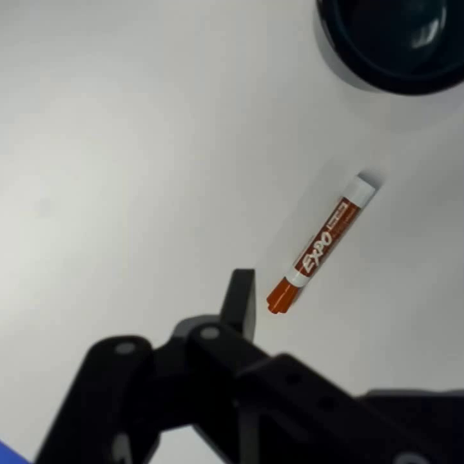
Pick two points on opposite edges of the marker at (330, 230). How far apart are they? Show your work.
Real size ≈ 12.4 cm
Edge pixels: (272, 313), (366, 181)
Size in pixels = sqrt((366 - 272)^2 + (313 - 181)^2) = 162 px
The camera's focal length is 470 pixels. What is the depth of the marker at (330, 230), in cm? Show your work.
Depth = focal length * real size / size in pixels = 470 * 12.4 / 162 = 36.0 cm
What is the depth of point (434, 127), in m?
0.34
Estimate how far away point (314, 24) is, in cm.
32.4
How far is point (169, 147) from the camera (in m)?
0.34
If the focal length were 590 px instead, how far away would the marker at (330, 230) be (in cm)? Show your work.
Depth = focal length * real size / size in pixels = 590 * 12.4 / 162 = 45.2 cm
